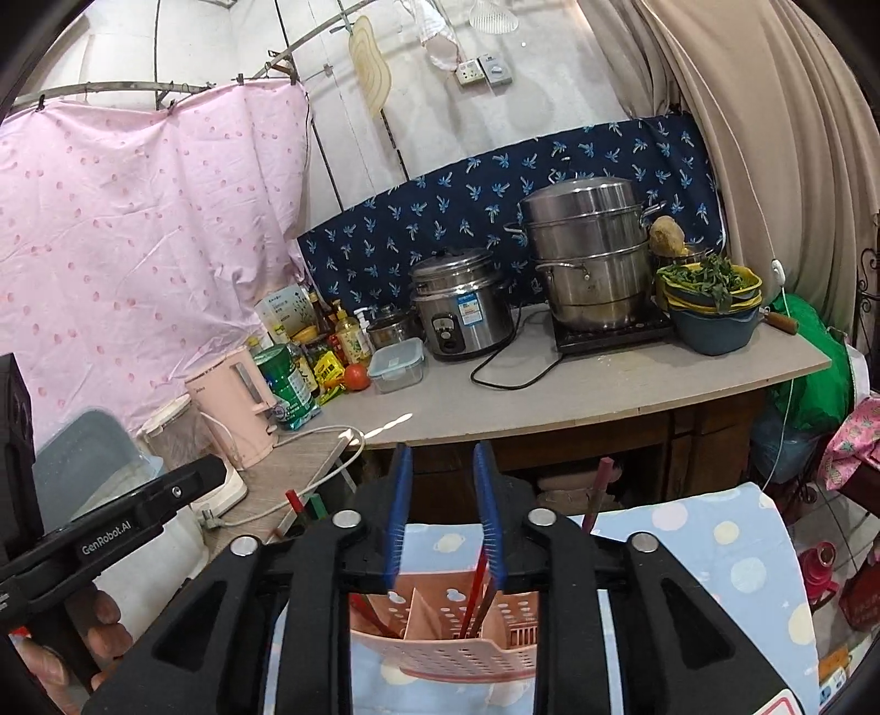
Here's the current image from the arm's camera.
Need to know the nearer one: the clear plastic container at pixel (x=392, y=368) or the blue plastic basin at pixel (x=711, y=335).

The blue plastic basin.

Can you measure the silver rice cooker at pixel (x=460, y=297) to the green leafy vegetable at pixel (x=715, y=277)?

Roughly 22.5 inches.

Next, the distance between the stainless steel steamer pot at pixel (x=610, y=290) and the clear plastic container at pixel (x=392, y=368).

Roughly 21.0 inches.

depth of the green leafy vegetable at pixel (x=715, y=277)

Roughly 17.6 inches.

